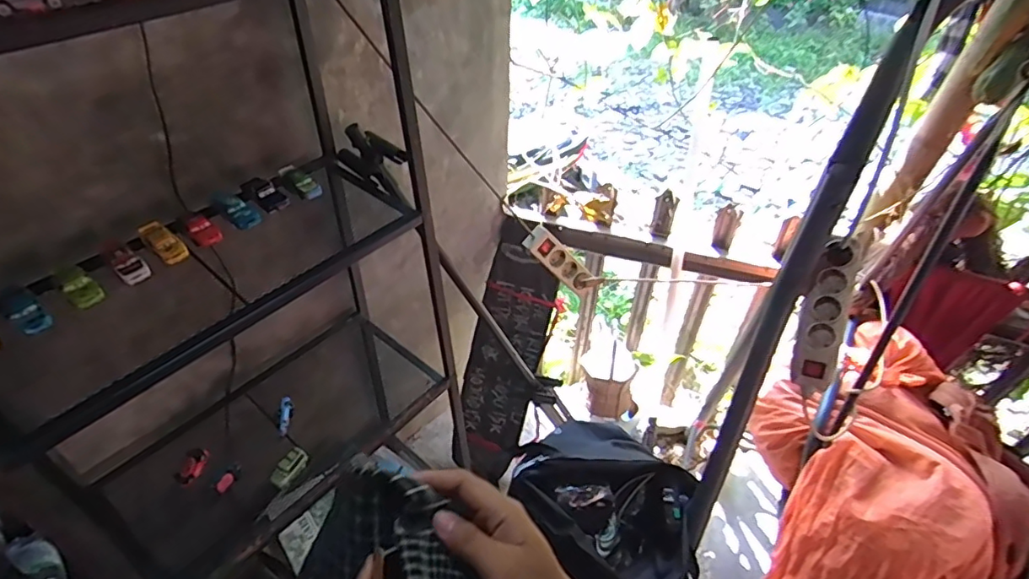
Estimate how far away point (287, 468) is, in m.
0.899
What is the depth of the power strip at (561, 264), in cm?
115.0
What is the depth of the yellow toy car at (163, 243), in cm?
73.6
